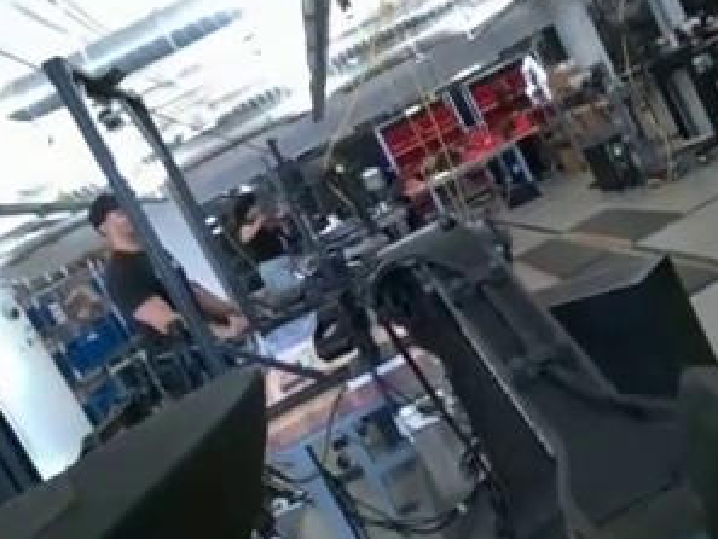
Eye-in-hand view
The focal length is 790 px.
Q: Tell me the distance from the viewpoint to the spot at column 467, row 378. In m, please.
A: 0.58
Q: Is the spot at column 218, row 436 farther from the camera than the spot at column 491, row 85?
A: no
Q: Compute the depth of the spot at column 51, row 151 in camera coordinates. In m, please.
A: 4.65
